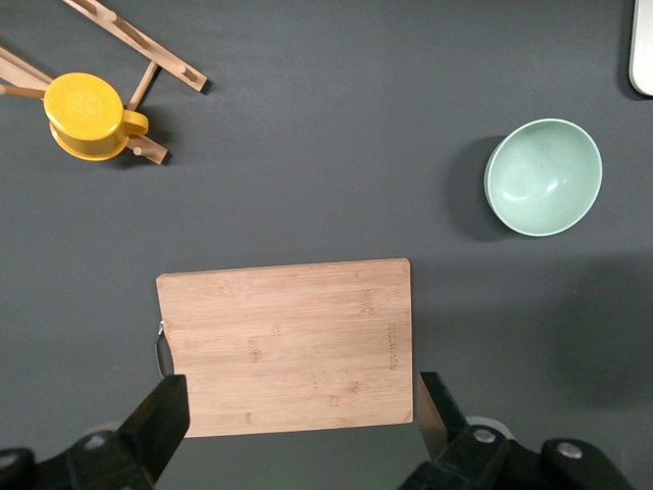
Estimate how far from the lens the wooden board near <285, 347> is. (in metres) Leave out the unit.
0.532
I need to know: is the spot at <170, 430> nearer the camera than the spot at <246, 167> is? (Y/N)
Y.
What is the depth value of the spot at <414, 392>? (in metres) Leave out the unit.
0.559
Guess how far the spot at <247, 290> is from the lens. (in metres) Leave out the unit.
0.516
